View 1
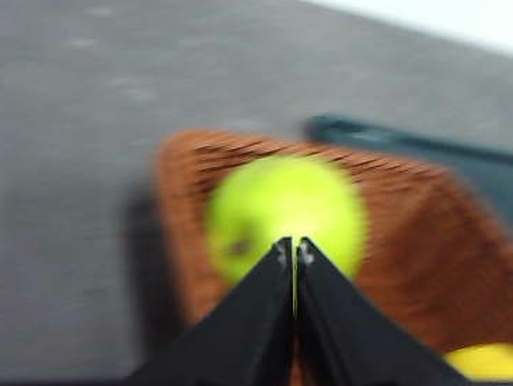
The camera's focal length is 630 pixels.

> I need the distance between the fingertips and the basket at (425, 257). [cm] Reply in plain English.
Straight-line range from the fingertips to the basket at (425, 257): 25.7 centimetres.
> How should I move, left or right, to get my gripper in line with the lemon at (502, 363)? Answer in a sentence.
To bring the tool in line with the lemon at (502, 363), nudge it right.
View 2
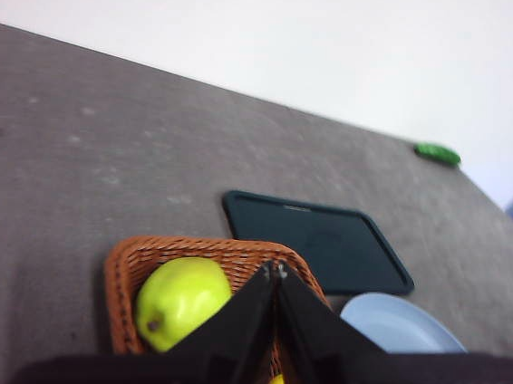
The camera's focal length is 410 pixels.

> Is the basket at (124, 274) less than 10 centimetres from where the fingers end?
no
